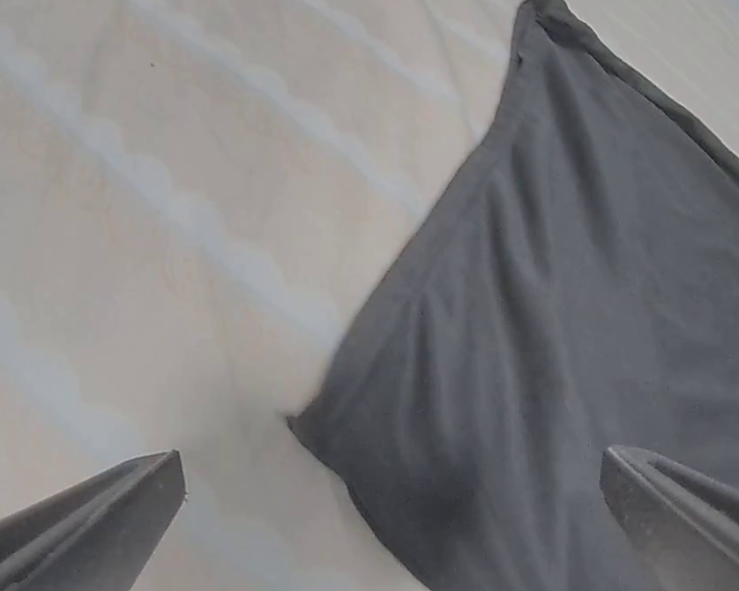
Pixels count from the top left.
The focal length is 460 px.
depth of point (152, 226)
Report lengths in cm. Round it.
About 16 centimetres from the camera.
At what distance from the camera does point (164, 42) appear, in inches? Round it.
About 8 inches from the camera.
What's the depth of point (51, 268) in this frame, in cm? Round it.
14 centimetres.
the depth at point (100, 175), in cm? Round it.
Depth: 16 centimetres.
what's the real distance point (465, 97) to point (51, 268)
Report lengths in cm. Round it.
I get 23 centimetres.
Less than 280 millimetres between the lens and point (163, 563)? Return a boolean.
True
